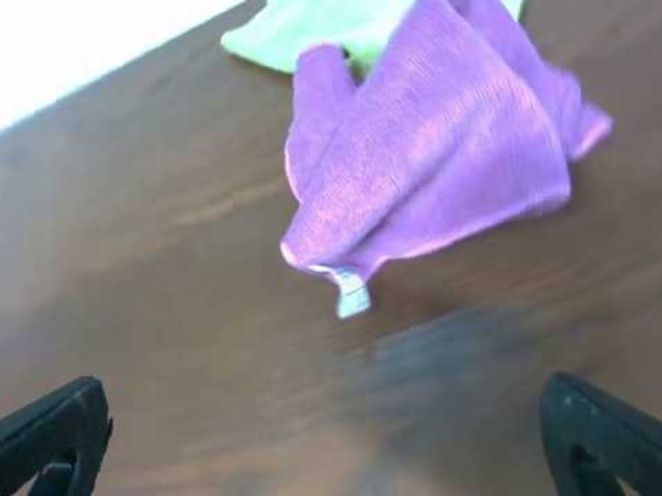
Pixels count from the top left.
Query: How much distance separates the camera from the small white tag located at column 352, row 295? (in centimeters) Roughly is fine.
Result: 23
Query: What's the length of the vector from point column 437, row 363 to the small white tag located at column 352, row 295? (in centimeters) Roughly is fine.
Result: 5
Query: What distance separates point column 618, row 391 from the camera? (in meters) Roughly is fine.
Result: 0.19
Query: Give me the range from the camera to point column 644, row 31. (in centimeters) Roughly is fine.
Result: 29
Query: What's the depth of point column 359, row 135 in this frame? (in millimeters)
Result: 216
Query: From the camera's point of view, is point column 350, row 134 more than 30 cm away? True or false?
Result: false
